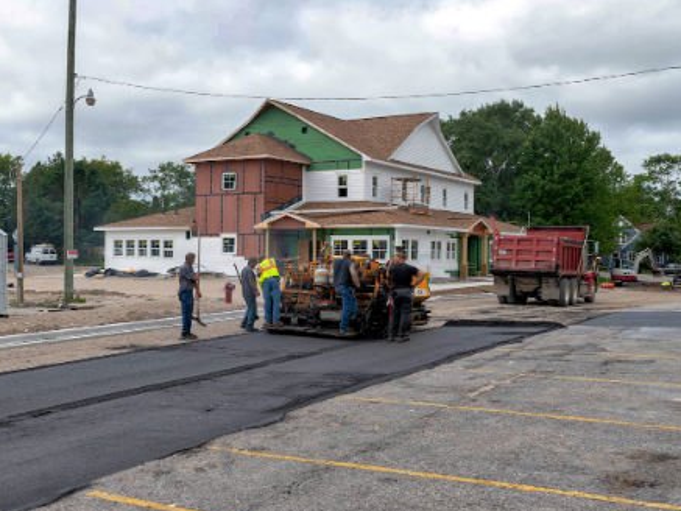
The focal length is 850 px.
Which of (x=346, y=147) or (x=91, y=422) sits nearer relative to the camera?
(x=91, y=422)

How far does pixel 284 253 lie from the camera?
151 feet

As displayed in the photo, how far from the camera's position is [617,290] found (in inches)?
1768

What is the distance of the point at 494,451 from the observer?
7681 millimetres

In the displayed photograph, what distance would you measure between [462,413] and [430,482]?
9.53ft

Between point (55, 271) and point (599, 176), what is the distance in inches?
1623

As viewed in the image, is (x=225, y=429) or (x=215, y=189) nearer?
(x=225, y=429)

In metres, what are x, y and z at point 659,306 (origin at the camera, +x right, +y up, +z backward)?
(10.31, -1.65, -28.31)

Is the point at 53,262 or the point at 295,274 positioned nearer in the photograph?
the point at 295,274

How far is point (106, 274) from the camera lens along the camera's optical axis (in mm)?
51841

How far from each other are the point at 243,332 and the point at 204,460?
11117 mm

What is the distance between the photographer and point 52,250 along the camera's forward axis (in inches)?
3005

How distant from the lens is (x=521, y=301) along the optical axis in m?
28.9

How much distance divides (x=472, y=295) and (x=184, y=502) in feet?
97.6

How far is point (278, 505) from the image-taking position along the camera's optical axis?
5.97m

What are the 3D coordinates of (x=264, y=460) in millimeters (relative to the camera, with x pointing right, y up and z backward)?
(-661, -1767, -7289)

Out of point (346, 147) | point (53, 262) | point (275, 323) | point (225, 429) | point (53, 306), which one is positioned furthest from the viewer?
point (53, 262)

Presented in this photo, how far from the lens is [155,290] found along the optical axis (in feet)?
120

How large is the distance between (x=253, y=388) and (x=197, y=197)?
38.8 m

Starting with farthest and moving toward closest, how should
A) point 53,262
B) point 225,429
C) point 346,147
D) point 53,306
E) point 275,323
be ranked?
point 53,262, point 346,147, point 53,306, point 275,323, point 225,429

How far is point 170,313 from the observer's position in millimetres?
22423

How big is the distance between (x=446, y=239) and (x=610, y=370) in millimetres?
34499

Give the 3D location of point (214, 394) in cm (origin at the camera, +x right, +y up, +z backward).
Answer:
(-160, -176, -1066)
